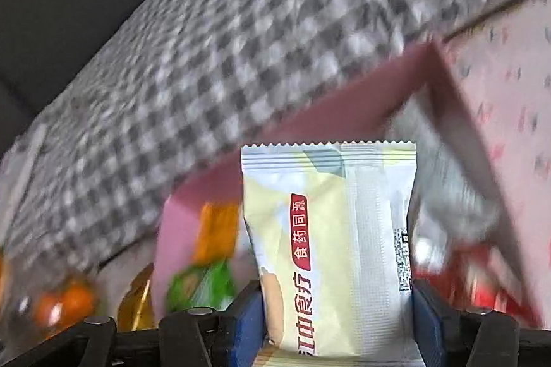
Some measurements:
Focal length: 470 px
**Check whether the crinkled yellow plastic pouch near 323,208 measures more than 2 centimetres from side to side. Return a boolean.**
true

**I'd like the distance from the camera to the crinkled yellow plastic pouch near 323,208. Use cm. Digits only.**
14

